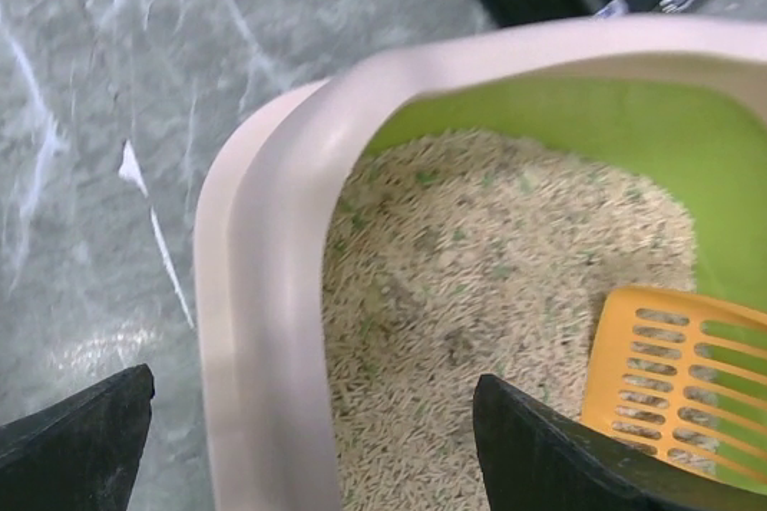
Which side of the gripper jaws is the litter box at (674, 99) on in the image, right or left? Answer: right
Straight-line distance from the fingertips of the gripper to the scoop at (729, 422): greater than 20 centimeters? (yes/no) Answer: Yes
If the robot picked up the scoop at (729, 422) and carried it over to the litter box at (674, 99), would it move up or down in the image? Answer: up
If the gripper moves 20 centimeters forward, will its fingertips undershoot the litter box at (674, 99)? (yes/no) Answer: No
